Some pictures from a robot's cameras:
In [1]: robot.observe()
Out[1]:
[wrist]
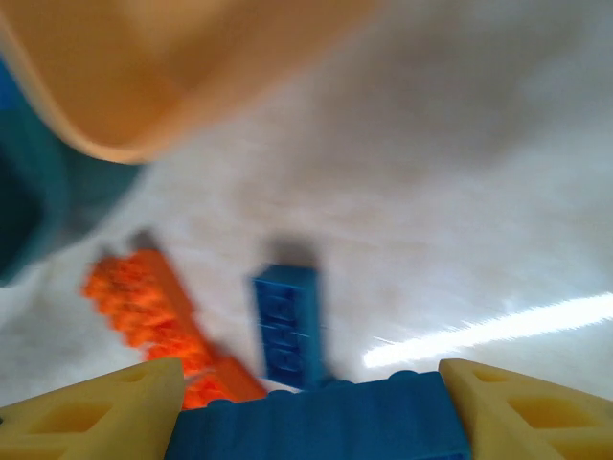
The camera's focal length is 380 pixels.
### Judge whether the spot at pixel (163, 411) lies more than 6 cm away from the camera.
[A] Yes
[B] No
A

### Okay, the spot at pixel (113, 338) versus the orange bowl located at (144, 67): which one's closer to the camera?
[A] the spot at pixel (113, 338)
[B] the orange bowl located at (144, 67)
B

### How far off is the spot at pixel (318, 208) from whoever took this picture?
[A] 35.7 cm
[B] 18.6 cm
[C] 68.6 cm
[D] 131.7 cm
B

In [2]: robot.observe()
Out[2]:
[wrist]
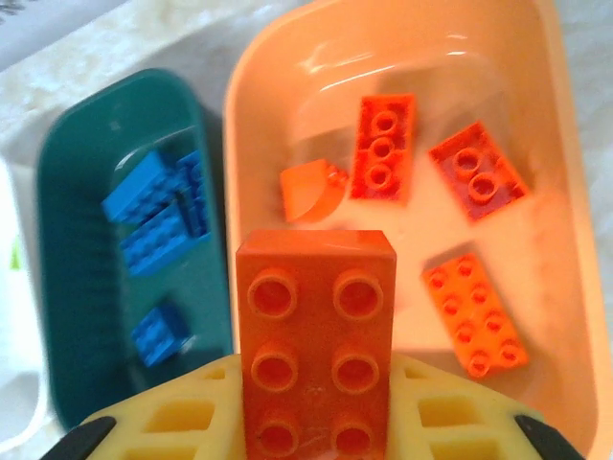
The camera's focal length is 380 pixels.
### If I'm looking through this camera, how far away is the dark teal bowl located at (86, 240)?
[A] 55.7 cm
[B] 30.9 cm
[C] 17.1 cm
B

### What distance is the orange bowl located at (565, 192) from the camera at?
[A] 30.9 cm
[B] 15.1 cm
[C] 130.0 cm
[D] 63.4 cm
B

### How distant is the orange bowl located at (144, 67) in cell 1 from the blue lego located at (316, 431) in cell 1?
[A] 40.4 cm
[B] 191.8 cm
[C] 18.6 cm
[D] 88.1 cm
C

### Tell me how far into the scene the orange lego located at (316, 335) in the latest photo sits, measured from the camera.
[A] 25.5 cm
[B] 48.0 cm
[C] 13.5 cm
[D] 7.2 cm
D

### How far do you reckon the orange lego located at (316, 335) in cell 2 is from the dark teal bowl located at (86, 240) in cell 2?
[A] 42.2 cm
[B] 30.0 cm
B

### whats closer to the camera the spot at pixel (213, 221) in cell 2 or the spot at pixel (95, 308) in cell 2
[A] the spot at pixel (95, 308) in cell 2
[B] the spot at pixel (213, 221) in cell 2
B

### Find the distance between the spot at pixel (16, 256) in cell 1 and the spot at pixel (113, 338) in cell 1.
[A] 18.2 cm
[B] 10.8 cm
B

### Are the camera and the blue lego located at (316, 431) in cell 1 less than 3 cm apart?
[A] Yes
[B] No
B

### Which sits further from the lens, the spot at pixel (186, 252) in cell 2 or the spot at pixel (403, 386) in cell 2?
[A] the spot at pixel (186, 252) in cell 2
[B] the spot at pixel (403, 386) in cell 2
A

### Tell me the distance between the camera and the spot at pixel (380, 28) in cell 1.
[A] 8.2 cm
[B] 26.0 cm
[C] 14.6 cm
C

